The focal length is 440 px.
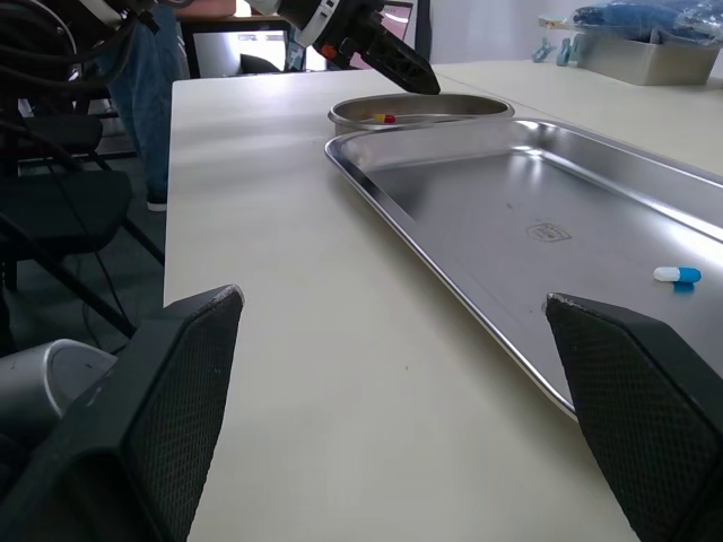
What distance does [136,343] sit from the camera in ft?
0.224

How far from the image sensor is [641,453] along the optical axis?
7.0cm

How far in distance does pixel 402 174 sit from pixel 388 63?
11.8cm

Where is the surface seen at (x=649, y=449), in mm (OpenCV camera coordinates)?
(45, 28, 67)

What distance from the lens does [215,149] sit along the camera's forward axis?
1.293 ft

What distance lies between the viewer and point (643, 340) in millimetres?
71

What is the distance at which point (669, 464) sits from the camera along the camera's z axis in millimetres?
63

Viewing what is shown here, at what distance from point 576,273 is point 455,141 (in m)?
0.181

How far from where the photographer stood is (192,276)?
227mm

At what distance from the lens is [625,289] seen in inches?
8.41

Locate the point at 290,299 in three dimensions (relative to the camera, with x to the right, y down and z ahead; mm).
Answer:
(-32, 13, 208)

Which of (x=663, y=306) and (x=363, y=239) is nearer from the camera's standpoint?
(x=663, y=306)

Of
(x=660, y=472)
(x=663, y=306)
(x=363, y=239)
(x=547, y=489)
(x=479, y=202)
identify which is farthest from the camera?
(x=479, y=202)

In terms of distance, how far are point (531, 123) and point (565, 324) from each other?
1.088 feet

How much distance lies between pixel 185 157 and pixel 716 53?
716mm

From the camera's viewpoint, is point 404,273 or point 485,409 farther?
point 404,273

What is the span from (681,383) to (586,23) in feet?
2.747

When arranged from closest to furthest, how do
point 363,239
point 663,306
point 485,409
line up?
point 485,409 < point 663,306 < point 363,239

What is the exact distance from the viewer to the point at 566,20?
0.738m

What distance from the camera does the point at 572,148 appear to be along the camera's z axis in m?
0.358

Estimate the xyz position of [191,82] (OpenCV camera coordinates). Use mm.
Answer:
(-246, -279, 639)

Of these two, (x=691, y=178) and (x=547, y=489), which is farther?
(x=691, y=178)

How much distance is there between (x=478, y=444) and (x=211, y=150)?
0.345m
